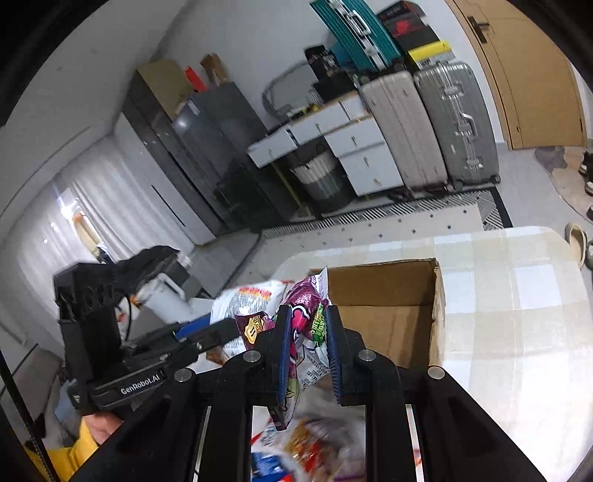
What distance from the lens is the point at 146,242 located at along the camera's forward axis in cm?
289.9

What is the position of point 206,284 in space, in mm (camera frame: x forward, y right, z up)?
(2309, -1100, -290)

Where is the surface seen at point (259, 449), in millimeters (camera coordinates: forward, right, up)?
(234, -68, -272)

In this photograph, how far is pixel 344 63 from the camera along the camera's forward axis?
3.396ft

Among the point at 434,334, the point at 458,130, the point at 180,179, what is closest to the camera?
the point at 434,334

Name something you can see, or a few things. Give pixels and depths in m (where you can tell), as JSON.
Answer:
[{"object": "white bag", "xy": [248, 300]}, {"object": "purple snack bag", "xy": [301, 319], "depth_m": 0.123}]

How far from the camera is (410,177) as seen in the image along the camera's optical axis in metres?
1.348

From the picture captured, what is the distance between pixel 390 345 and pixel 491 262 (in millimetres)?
237

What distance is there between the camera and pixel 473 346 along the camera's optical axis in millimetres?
239

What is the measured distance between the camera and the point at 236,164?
1.871 meters

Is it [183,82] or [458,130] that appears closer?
[458,130]

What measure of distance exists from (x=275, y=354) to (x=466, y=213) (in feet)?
4.596

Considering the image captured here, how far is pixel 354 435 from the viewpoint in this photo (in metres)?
0.191

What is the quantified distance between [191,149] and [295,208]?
4.188 ft

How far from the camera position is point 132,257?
166.9 cm

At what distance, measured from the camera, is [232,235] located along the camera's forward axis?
2844 millimetres

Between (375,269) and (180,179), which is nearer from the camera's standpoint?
(375,269)

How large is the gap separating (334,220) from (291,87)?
4.004ft
